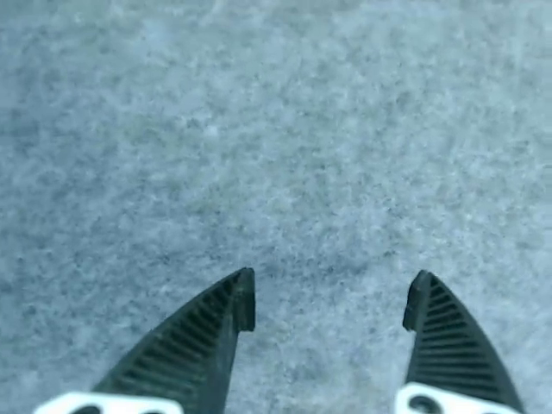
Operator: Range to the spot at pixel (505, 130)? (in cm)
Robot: 14.8
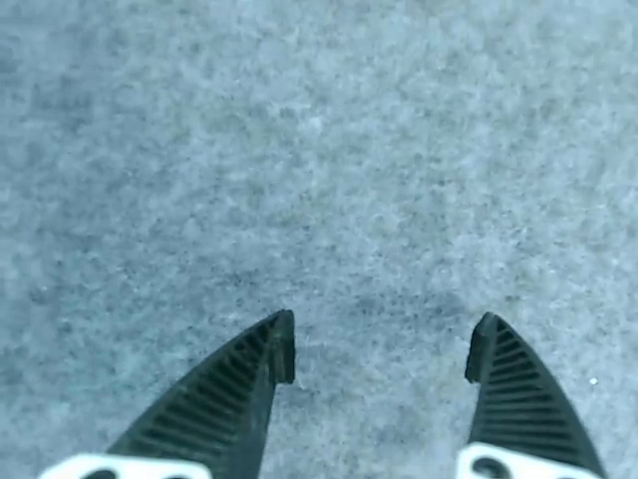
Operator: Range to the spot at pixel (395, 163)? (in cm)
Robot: 12.9
